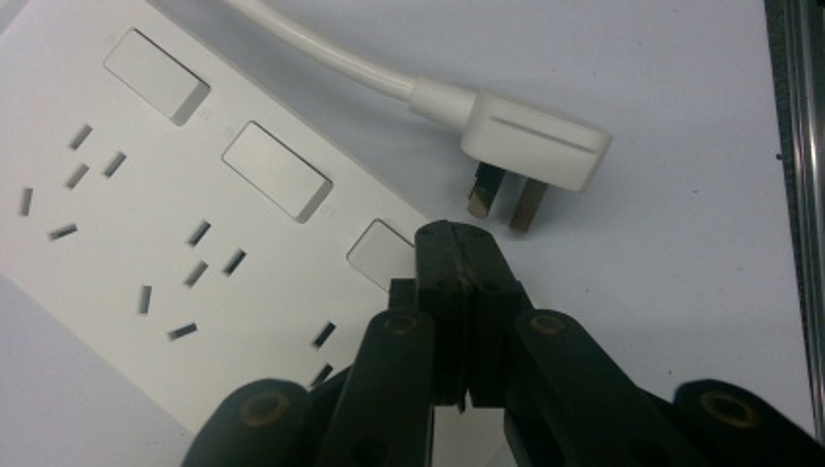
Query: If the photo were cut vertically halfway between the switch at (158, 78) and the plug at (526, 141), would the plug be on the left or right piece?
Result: Right.
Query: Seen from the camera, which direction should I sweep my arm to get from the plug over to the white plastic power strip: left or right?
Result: Left.
